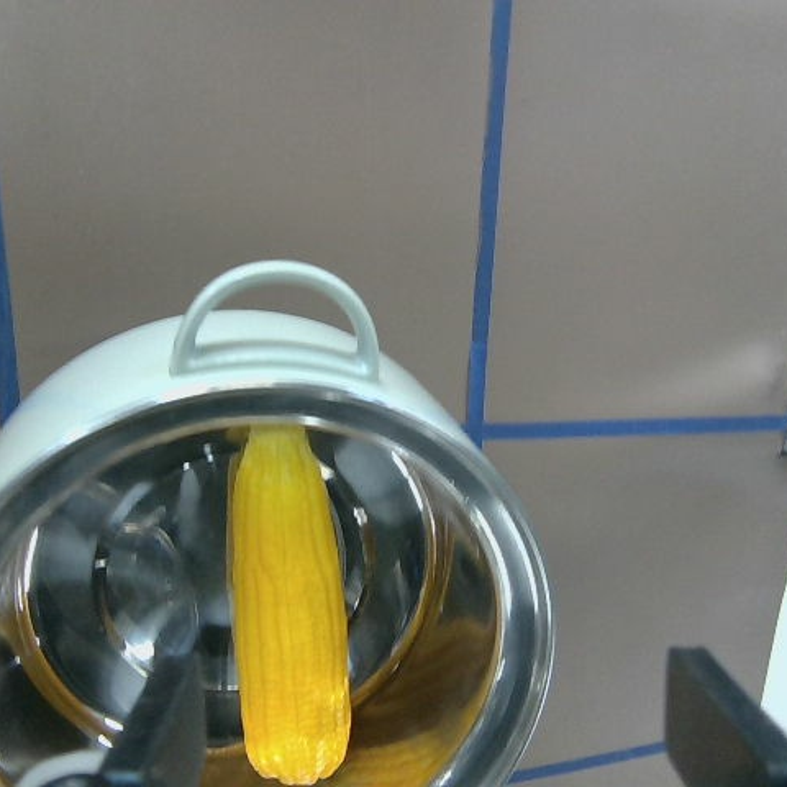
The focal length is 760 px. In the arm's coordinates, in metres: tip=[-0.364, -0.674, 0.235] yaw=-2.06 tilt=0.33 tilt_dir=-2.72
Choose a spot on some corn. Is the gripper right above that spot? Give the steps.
Corn: pixel (289, 610)
Where the gripper would land: (299, 429)
Offset right in the picture ≈ -0.009 m
Offset up in the picture ≈ -0.073 m
Picture right, in the arm's axes = (cos(yaw), sin(yaw)) = (cos(-2.06), sin(-2.06)) = (-0.470, -0.883)
Picture up, in the arm's axes = (-sin(yaw), cos(yaw)) = (0.883, -0.470)
Move = offset right × picture right + offset up × picture up = -0.009 × (-0.470, -0.883) + (-0.073) × (0.883, -0.470) = (-0.060, 0.042) m
New position = tip + move = (-0.364, -0.674) + (-0.060, 0.042) = (-0.424, -0.632) m
Length of the move = √((-0.060)² + 0.042²) = 0.073 m
Lined up (within 0.02 m)? 0.073 ≥ 0.02, so no
